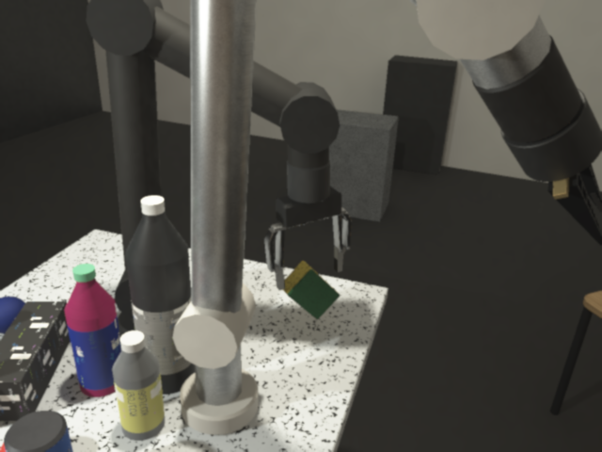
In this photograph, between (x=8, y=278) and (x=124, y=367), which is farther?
(x=8, y=278)

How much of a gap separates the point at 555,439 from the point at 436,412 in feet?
1.218

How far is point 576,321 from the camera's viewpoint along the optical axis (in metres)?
2.281

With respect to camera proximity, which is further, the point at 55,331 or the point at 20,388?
the point at 55,331

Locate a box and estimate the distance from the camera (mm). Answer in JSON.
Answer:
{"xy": [31, 356], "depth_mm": 790}

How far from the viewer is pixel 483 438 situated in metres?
1.699

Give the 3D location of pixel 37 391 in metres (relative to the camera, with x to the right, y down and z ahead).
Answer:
(-0.394, 0.247, 0.797)

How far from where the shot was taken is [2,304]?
92.0 cm

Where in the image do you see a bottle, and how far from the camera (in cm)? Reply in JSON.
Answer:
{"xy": [92, 332], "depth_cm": 76.9}

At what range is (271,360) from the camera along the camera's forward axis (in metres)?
0.912

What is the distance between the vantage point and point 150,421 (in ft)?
2.437

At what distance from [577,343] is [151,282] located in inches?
56.75

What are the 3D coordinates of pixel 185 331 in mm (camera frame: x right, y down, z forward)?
(-151, 139, 699)

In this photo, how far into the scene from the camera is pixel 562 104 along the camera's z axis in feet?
1.475

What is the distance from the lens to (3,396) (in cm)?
75.3

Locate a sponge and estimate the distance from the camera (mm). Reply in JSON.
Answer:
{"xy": [309, 290], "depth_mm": 927}

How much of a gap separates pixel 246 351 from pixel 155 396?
0.726ft

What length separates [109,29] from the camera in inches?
27.46

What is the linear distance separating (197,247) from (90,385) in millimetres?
325

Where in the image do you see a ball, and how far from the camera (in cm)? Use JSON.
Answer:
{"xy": [8, 311], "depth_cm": 91.8}

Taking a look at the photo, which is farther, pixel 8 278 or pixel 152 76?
pixel 8 278
